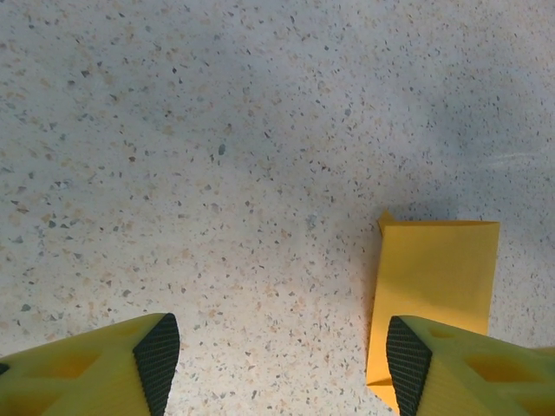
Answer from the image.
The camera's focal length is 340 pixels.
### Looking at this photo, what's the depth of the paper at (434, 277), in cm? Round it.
21

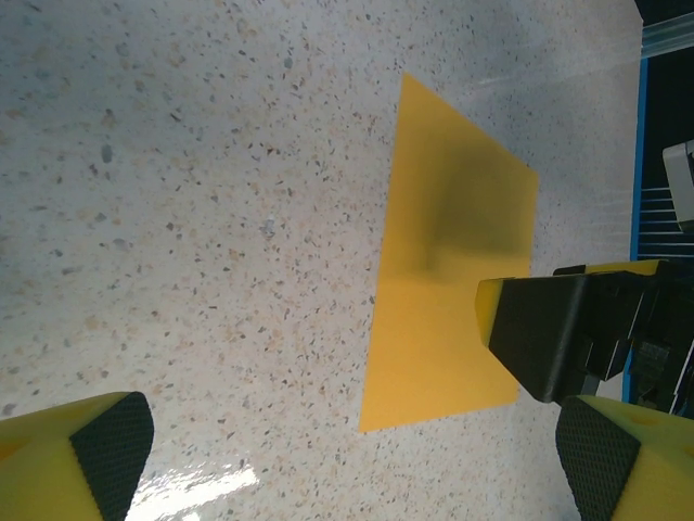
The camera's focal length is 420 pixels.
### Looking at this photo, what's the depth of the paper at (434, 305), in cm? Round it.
26

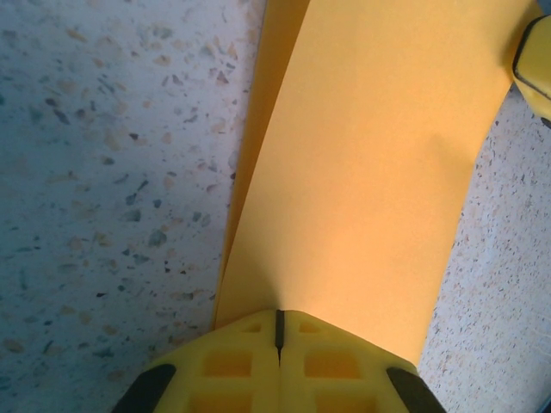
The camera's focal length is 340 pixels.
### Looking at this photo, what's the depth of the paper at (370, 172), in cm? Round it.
10

